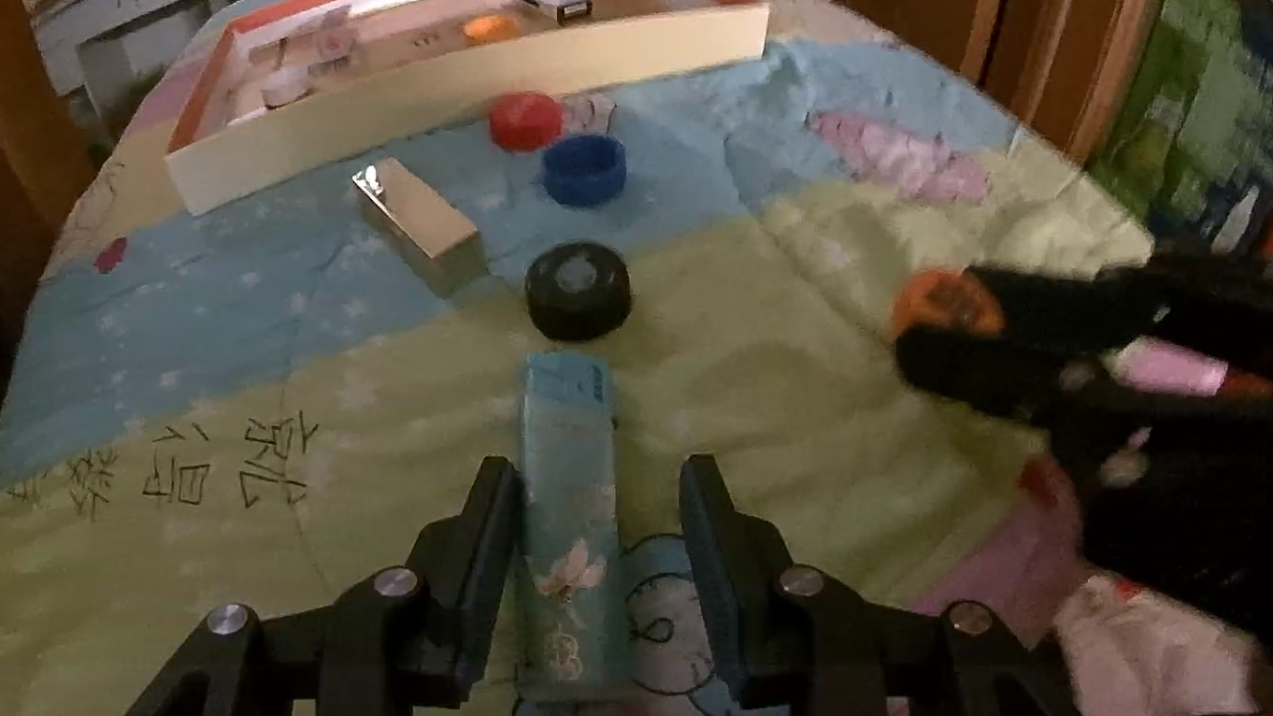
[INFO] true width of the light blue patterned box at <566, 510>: 19mm
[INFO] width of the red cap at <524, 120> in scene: 31mm
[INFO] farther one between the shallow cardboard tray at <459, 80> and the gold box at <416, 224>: the shallow cardboard tray
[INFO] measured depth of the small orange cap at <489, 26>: 285mm
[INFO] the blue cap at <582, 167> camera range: 205mm
